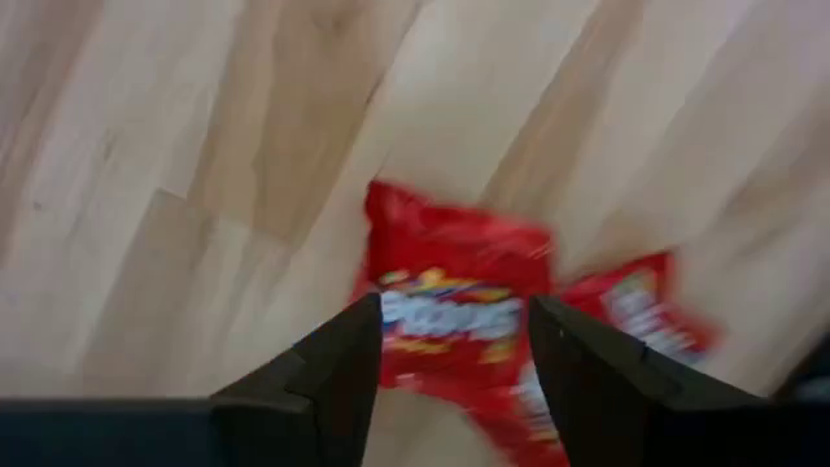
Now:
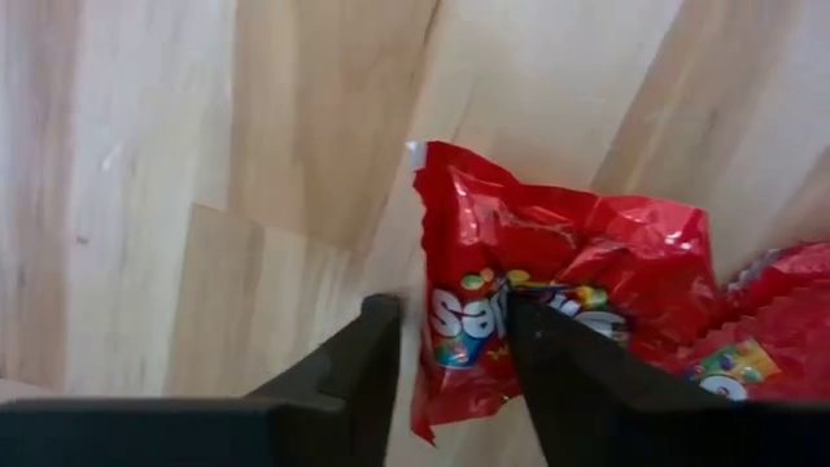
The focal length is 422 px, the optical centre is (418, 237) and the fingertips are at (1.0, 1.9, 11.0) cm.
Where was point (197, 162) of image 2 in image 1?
[169, 157]
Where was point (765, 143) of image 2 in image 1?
[585, 187]
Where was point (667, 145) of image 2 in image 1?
[530, 178]
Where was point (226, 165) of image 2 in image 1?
[194, 163]
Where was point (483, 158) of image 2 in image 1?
[406, 191]
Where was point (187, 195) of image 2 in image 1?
[154, 181]
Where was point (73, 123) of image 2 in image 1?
[59, 108]
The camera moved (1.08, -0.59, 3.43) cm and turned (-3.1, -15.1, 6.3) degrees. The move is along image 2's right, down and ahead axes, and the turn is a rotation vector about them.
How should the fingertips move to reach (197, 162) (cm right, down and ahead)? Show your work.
Match in image 1: (169, 157)
Lens distortion: small
With the camera's turn undone = (169, 157) rotated by (3.1, 15.1, -6.3) degrees = (292, 163)
Parallax in x = 292 - 197 = 95 px
Pixels from centre = 292 - 418 = -126 px
Depth = (focal length · move right - pixels from centre · move ahead) / parallax = (422 · 1.08 - (-126) · 3.43) / 95 = (455.76 - (-432.18)) / 95 = 887.94 / 95 = 9.3 cm
Right of the camera = (x - centre x) · depth / focal length = (197 - 418) · 9.3 / 422 = -4.9 cm
Down from the camera = (y - centre y) · depth / focal length = (162 - 237) · 9.3 / 422 = -1.7 cm
Offset = (right, down, depth) - fingertips = (-4.9, -1.7, 9.3) - (1.0, 1.9, 11.0) = (-5.9, -3.6, -1.7) cm
Between the fingers? no
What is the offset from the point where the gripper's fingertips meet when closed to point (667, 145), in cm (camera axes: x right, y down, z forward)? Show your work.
Match in image 1: (530, 178)
Lens distortion: too large to triangulate
Depth ≈ 9.4 cm
Right of the camera = (x - centre x) · depth / focal length = (667 - 418) · 9.4 / 422 = 5.5 cm
Down from the camera = (y - centre y) · depth / focal length = (145 - 237) · 9.4 / 422 = -2.0 cm
Offset = (right, down, depth) - fingertips = (5.5, -2.0, 9.4) - (1.0, 1.9, 11.0) = (4.5, -3.9, -1.6) cm
Between the fingers? no
